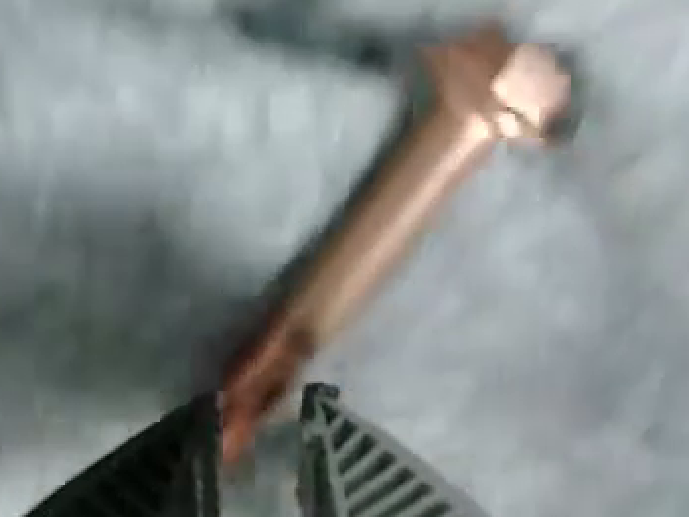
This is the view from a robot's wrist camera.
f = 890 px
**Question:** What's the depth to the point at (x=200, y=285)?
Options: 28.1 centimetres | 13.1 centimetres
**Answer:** 13.1 centimetres

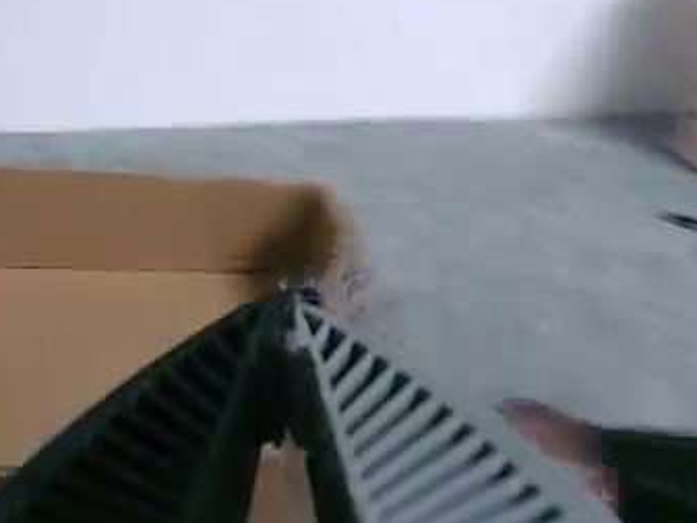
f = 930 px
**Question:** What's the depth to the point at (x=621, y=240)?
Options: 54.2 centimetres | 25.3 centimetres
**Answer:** 54.2 centimetres

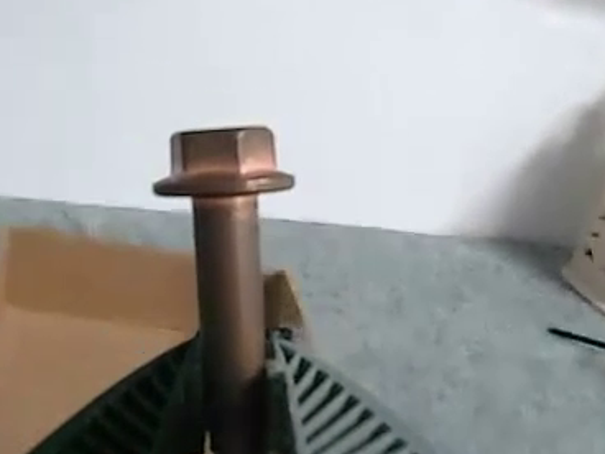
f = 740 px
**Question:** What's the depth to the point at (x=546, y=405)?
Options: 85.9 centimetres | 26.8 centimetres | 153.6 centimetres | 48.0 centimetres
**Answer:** 48.0 centimetres

